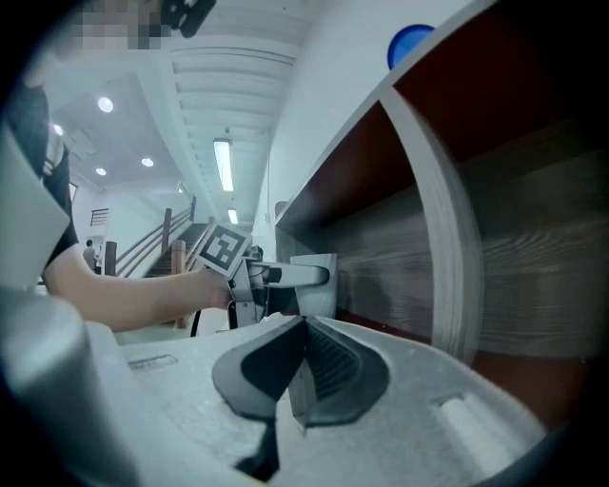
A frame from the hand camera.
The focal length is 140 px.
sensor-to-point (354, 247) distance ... 27 cm
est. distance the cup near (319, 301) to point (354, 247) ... 13 cm
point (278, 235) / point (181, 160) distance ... 243 cm
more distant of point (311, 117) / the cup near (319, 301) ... Point (311, 117)
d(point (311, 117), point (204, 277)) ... 63 cm
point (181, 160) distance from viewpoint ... 152 cm
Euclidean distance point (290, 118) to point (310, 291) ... 103 cm
